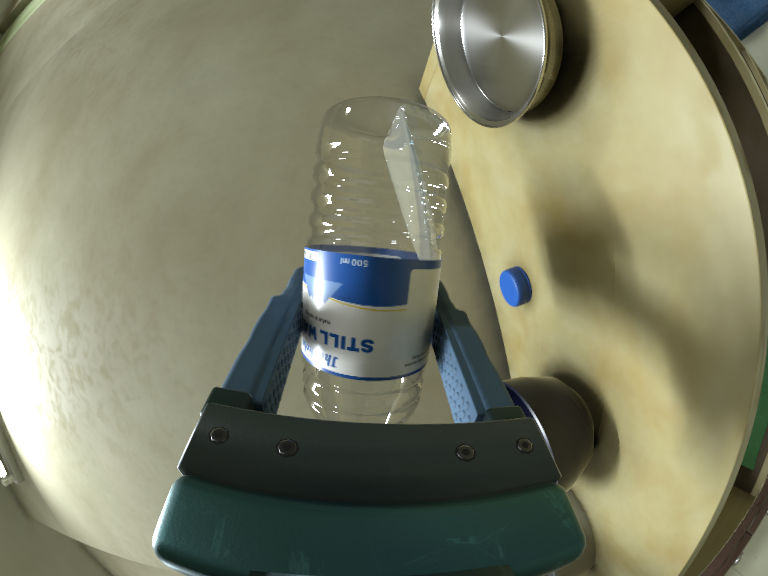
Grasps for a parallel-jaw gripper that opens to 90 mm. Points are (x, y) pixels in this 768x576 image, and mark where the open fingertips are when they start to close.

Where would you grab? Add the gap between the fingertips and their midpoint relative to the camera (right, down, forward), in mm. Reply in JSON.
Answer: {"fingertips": [[507, 254], [528, 316]], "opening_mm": 53, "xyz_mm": [108, -2, 219]}

